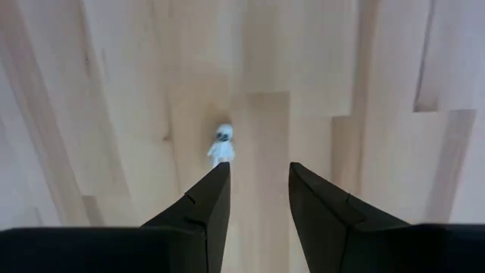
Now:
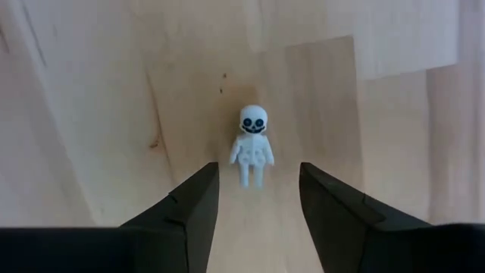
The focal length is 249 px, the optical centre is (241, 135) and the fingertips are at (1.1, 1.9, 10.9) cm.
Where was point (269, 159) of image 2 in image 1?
[230, 155]
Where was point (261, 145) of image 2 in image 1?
[226, 147]
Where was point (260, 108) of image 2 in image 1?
[228, 126]
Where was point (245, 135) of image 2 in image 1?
[218, 141]
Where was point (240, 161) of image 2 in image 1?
[213, 155]
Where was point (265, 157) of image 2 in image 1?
[228, 154]
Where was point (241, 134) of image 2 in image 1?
[216, 140]
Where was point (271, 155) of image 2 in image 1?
[232, 154]
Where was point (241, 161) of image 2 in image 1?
[214, 155]
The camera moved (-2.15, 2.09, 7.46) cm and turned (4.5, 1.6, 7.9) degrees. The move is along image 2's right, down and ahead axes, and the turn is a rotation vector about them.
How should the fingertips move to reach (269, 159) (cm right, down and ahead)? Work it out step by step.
In image 1: (230, 155)
Lens distortion: small
With the camera's turn undone = (230, 155) rotated by (-4.5, -1.6, -7.9) degrees = (227, 177)
Parallax in x = 227 − 269 = -42 px
Pixels from centre = 227 − 241 = -14 px
Depth = (focal length × move right − pixels from centre × move ahead) ÷ parallax = (249 × (-2.15) − (-14) × 7.46) ÷ (-42) = (-535.35 − (-104.44)) ÷ (-42) = -430.91 ÷ (-42) = 10.3 cm
Right of the camera = (x − centre x) × depth ÷ focal length = (269 − 241) × 10.3 ÷ 249 = 1.2 cm
Down from the camera = (y − centre y) × depth ÷ focal length = (159 − 135) × 10.3 ÷ 249 = 1.0 cm
From the fingertips = (right, down, depth) − fingertips = (1.2, 1.0, 10.3) − (1.1, 1.9, 10.9) = (0.1, -0.9, -0.6) cm
If I closed now, would that point be between the fingertips? maybe
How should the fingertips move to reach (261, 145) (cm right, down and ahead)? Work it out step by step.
In image 1: (226, 147)
Lens distortion: small
With the camera's turn undone = (226, 147) rotated by (-4.5, -1.6, -7.9) degrees = (222, 169)
Parallax in x = 222 − 261 = -39 px
Pixels from centre = 222 − 241 = -19 px
Depth = (focal length × move right − pixels from centre × move ahead) ÷ parallax = (249 × (-2.15) − (-19) × 7.46) ÷ (-39) = (-535.35 − (-141.74)) ÷ (-39) = -393.61 ÷ (-39) = 10.1 cm
Right of the camera = (x − centre x) × depth ÷ focal length = (261 − 241) × 10.1 ÷ 249 = 0.8 cm
Down from the camera = (y − centre y) × depth ÷ focal length = (145 − 135) × 10.1 ÷ 249 = 0.4 cm
From the fingertips = (right, down, depth) − fingertips = (0.8, 0.4, 10.1) − (1.1, 1.9, 10.9) = (-0.3, -1.5, -0.8) cm
If I closed now, would that point be between the fingertips? maybe
